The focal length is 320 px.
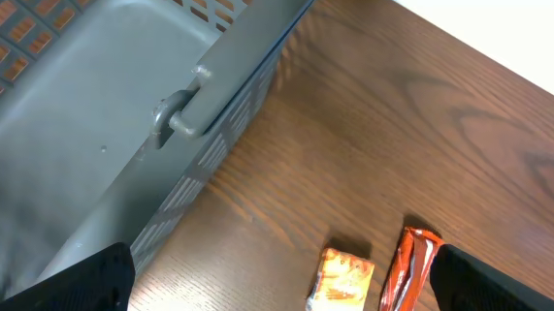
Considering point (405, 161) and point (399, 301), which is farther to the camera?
point (405, 161)

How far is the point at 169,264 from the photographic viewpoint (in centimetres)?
35.2

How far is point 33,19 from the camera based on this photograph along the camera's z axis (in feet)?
1.074

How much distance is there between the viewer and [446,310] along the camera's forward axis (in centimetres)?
8.8

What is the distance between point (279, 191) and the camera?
37.2cm

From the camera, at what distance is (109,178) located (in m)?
0.358

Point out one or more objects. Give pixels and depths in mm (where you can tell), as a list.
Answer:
- small orange box (341, 285): 326 mm
- orange-red bar wrapper (406, 276): 354 mm
- grey mesh basket (82, 150)

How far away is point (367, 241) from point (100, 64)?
38.5 cm

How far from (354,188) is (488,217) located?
0.555 feet

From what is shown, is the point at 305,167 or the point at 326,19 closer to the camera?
the point at 305,167

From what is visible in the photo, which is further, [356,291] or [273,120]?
[273,120]

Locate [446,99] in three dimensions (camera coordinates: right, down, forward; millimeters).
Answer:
(221, -74, 405)

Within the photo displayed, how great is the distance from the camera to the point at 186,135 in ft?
0.516

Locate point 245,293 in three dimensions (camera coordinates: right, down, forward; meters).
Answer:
(-0.034, 0.153, 0.351)

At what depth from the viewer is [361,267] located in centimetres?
33.0

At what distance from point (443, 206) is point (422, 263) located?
76 millimetres

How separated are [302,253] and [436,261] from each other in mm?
279

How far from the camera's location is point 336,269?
1.079ft
